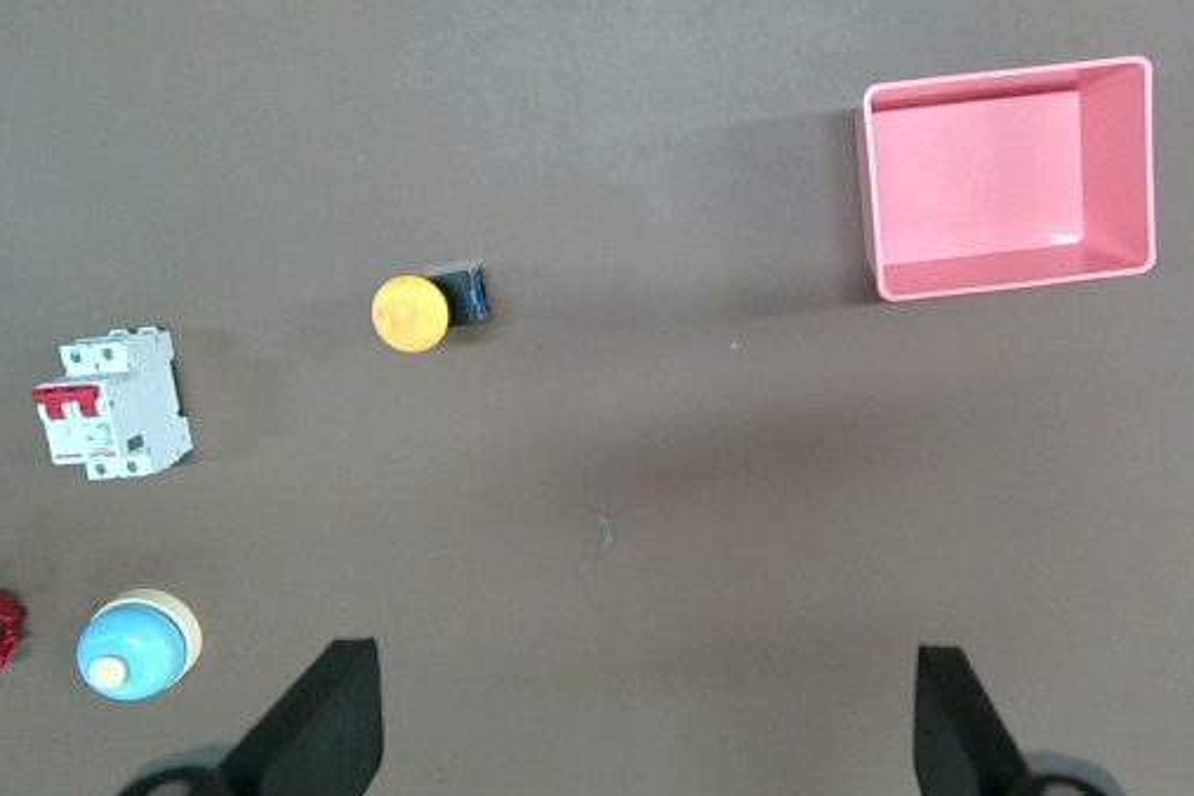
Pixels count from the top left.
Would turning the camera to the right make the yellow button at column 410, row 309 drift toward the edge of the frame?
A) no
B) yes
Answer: B
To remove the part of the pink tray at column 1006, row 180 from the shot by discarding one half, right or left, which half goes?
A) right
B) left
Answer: A
